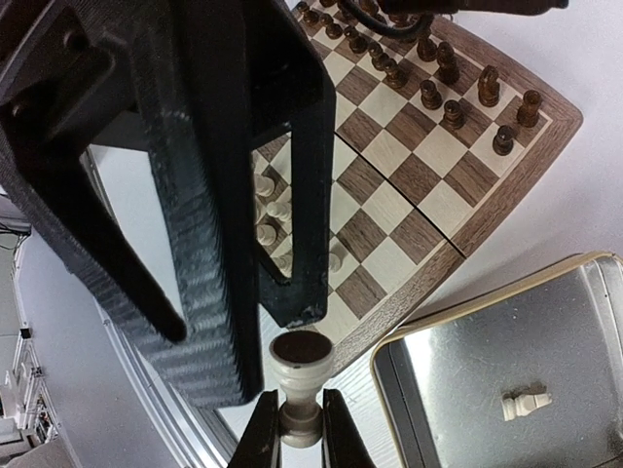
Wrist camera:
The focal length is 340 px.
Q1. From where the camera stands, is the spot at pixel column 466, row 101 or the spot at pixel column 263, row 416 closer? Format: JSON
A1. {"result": "spot at pixel column 263, row 416"}

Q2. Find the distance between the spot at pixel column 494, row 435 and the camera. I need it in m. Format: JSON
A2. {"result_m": 0.206}

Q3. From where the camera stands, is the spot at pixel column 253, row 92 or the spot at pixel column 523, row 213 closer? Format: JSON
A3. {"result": "spot at pixel column 253, row 92"}

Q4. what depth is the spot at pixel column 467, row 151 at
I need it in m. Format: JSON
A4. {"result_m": 0.217}

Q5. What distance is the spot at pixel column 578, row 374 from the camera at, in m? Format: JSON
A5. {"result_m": 0.181}

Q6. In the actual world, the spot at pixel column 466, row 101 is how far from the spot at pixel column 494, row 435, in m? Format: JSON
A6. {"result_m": 0.263}

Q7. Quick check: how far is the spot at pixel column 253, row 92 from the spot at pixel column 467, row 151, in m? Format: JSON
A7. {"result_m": 0.178}

